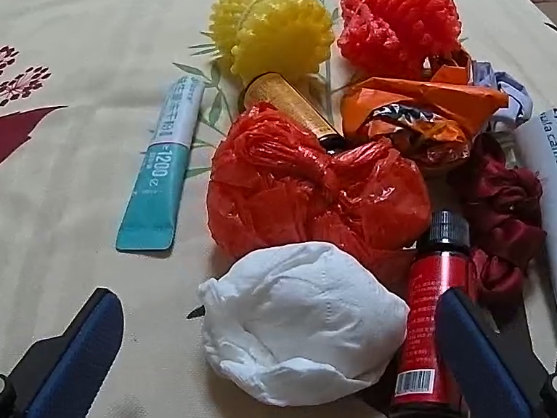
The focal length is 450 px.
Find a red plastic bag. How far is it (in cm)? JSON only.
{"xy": [277, 187], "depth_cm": 13.6}
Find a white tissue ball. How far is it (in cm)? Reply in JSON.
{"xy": [301, 325], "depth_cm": 11.0}
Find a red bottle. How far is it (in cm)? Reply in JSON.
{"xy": [425, 391], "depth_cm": 11.1}
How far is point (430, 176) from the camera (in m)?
0.170
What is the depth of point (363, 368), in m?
0.109
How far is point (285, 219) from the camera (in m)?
0.136
